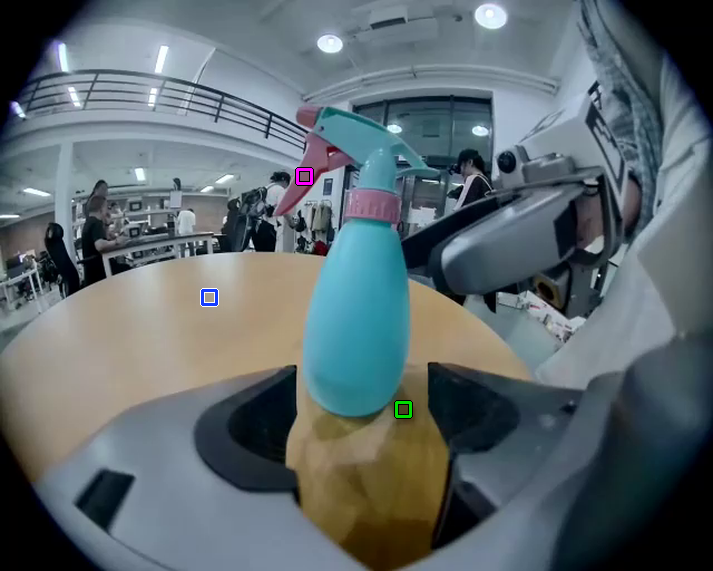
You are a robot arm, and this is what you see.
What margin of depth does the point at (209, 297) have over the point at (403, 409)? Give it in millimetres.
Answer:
121mm
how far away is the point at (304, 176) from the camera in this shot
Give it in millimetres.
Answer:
115mm
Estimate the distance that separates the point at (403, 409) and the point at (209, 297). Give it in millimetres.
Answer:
321mm
